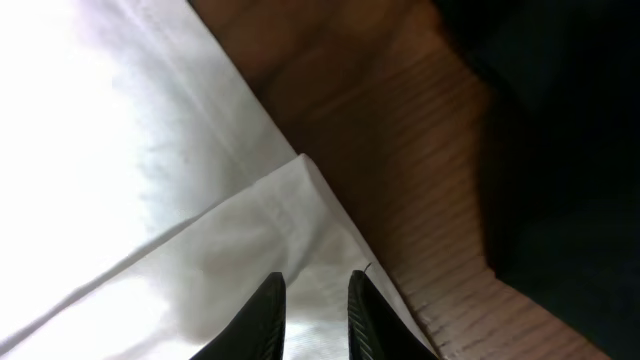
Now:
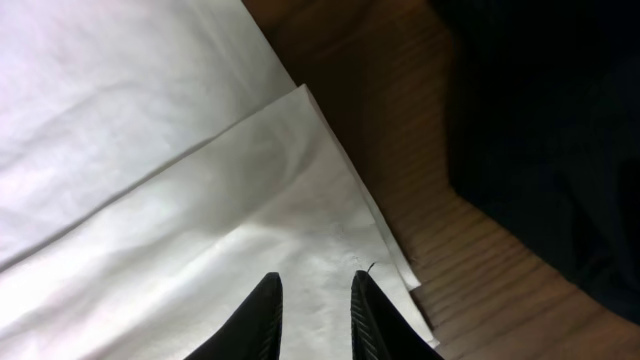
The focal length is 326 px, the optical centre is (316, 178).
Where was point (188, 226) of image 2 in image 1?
[169, 330]
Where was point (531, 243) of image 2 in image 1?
[599, 340]
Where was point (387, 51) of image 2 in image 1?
[402, 105]
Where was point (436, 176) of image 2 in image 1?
[470, 255]
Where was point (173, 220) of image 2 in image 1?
[149, 320]
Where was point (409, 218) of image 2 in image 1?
[439, 308]
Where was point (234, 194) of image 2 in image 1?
[222, 285]
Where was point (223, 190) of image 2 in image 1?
[209, 281]
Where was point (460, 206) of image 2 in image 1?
[502, 291]
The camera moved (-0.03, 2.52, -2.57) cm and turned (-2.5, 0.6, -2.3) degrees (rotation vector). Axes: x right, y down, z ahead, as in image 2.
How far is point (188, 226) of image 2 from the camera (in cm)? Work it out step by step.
Match in image 1: (169, 330)
Lens distortion: small
Corrected for the turn = (169, 330) rotated by (2.5, -0.6, 2.3) degrees = (162, 308)
Disparity in y = 308 − 226 = 82 px
Pixels from centre = 308 − 178 = 130 px
Depth = (focal length × move down − pixels from centre × move ahead) / disparity = (326 × 2.52 − 130 × (-2.57)) / 82 = (821.52 − (-334.1)) / 82 = 1155.62 / 82 = 14.1 cm
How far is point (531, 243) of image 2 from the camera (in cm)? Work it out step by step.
Match in image 1: (599, 340)
Lens distortion: small
Corrected for the turn = (599, 340) rotated by (2.5, -0.6, 2.3) degrees = (581, 332)
Disparity in y = 332 − 243 = 89 px
Pixels from centre = 332 − 178 = 154 px
Depth = (focal length × move down − pixels from centre × move ahead) / disparity = (326 × 2.52 − 154 × (-2.57)) / 89 = (821.52 − (-395.78)) / 89 = 1217.3 / 89 = 13.7 cm
